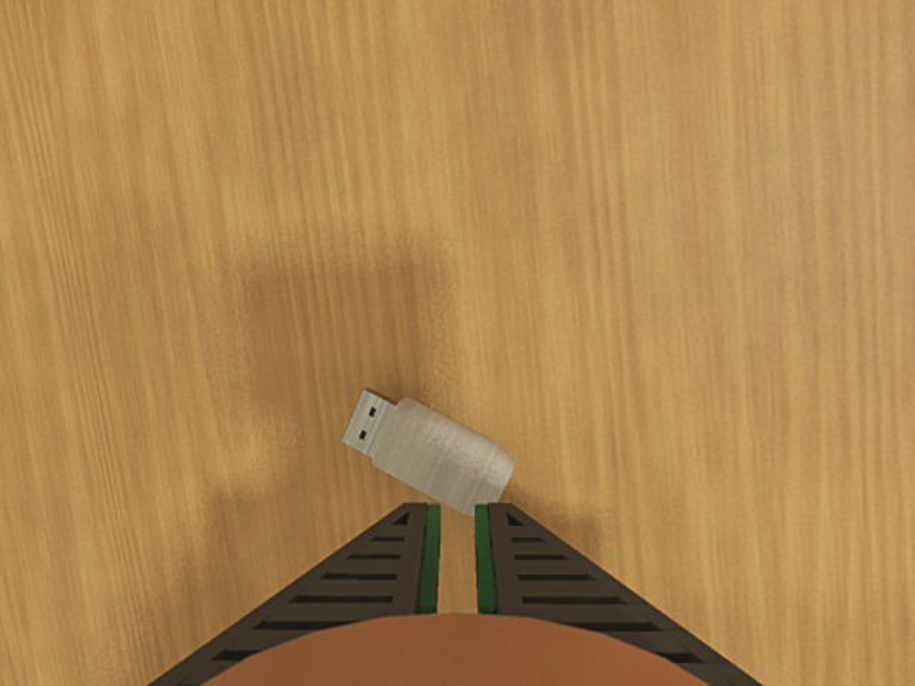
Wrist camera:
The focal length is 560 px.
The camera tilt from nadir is 16°.
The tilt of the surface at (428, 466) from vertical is 90°.
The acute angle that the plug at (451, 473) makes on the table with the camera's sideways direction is 24°.
